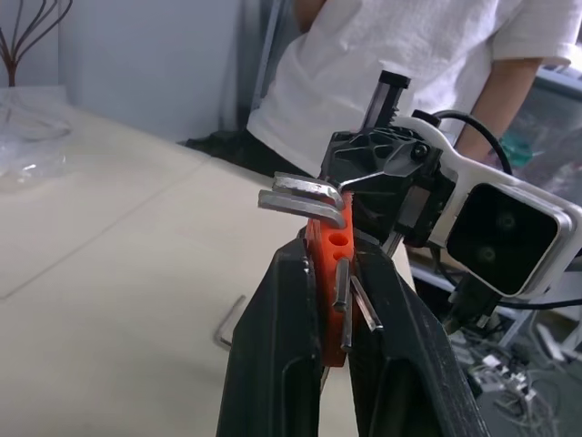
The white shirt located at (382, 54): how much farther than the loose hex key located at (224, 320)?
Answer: 290 mm
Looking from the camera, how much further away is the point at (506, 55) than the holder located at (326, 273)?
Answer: 537 mm
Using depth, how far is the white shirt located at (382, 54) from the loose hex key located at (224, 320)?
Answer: 529 mm
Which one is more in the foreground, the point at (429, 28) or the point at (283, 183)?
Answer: the point at (283, 183)
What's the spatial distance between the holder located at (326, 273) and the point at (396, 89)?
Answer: 153 mm
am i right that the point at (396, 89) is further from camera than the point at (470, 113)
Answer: no
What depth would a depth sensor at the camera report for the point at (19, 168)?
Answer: 431 mm
